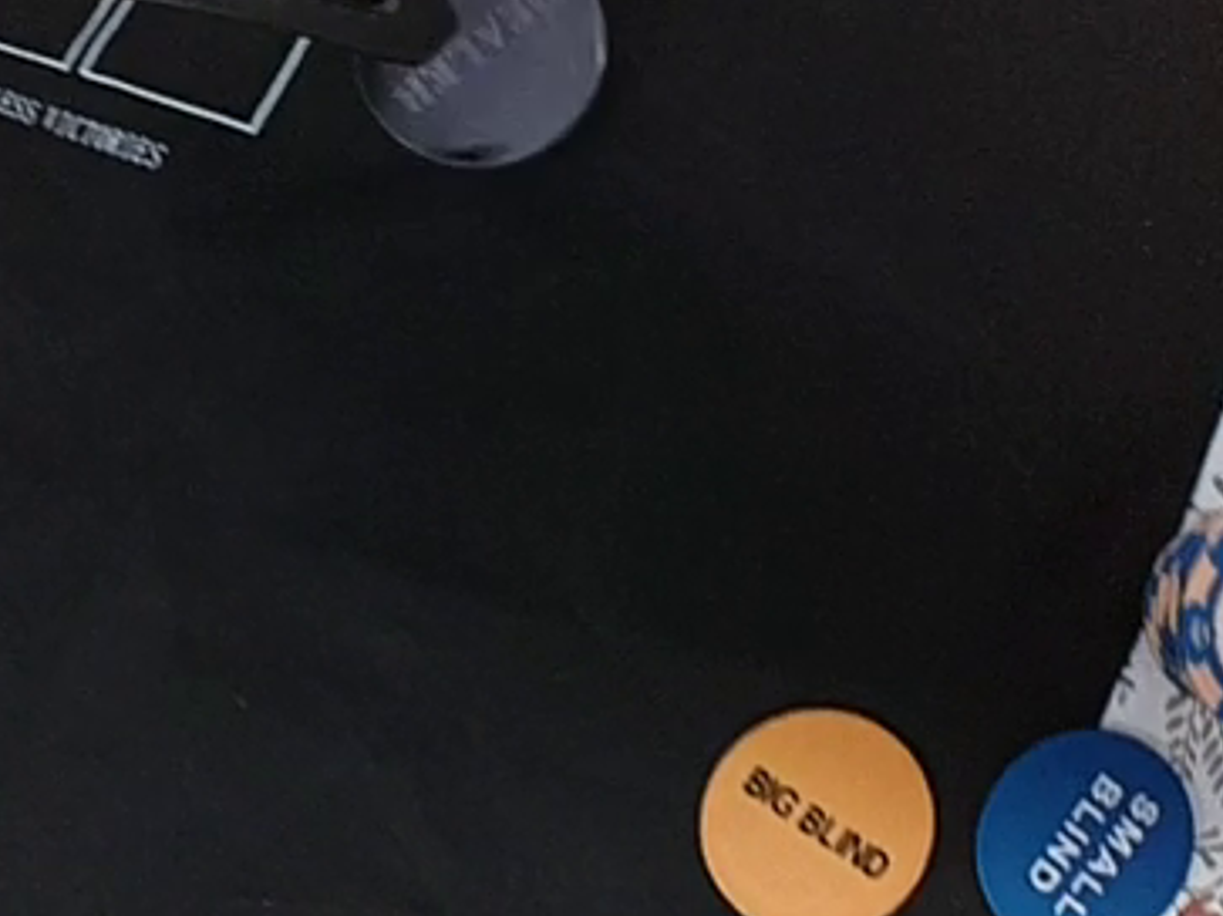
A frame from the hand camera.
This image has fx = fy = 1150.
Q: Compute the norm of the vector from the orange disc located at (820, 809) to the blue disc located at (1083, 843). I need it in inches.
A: 2.2 inches
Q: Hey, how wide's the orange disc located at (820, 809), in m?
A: 0.048 meters
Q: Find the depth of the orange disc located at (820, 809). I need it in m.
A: 0.230 meters
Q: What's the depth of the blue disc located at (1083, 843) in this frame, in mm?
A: 219 millimeters
